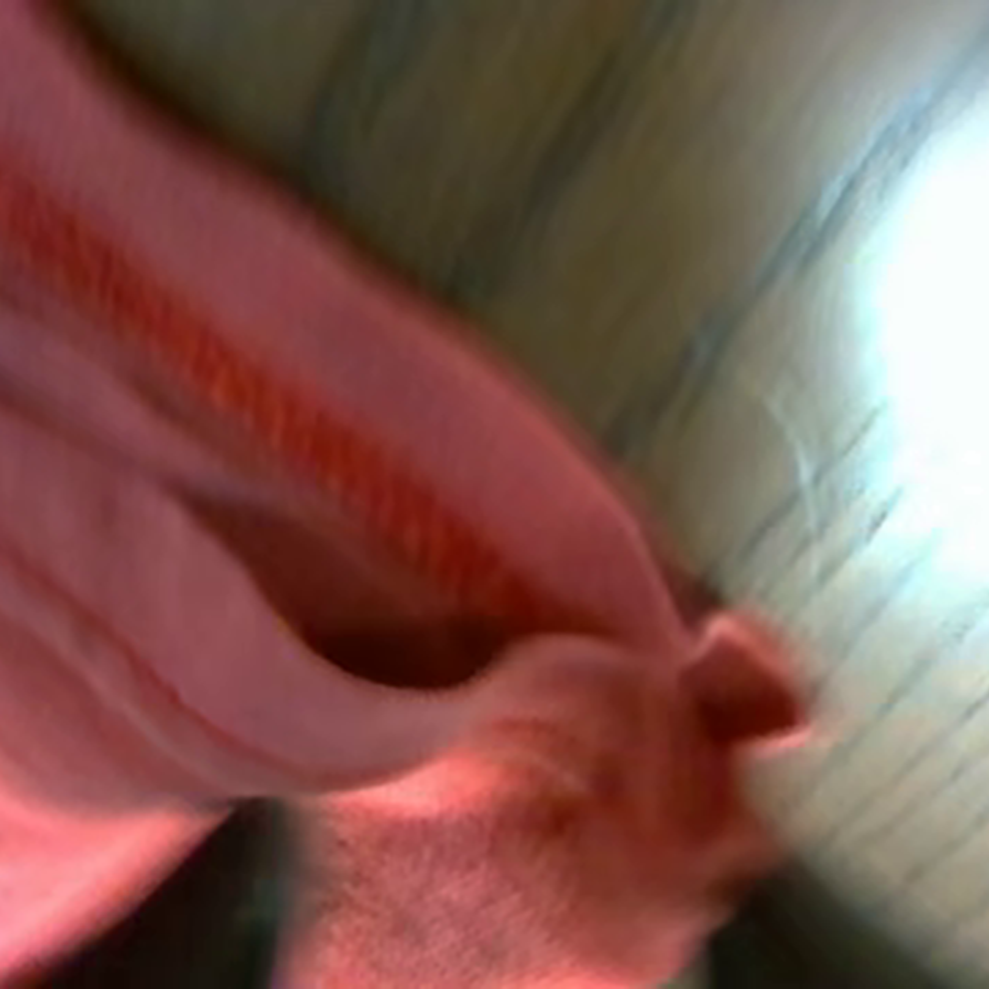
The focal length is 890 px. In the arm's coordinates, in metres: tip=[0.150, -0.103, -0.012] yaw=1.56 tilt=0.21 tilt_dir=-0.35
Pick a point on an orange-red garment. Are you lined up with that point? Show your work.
Orange-red garment: at (116, 545)
Going straight down, the gripper lands at: (481, 817)
Offset right in the picture ≈ -0.030 m
Offset up in the picture ≈ 0.036 m
Picture right, in the arm's axes = (cos(yaw), sin(yaw)) = (cos(1.56), sin(1.56)) = (0.011, 1.000)
Picture up, in the arm's axes = (-sin(yaw), cos(yaw)) = (-1.000, 0.011)
Move = offset right × picture right + offset up × picture up = -0.030 × (0.011, 1.000) + 0.036 × (-1.000, 0.011) = (-0.036, -0.030) m
Goal = tip + move = (0.150, -0.103) + (-0.036, -0.030) = (0.114, -0.133) m
Length of the move = √((-0.036)² + (-0.030)²) = 0.047 m
Lined up (within 0.02 m)? 0.047 ≥ 0.02, so no
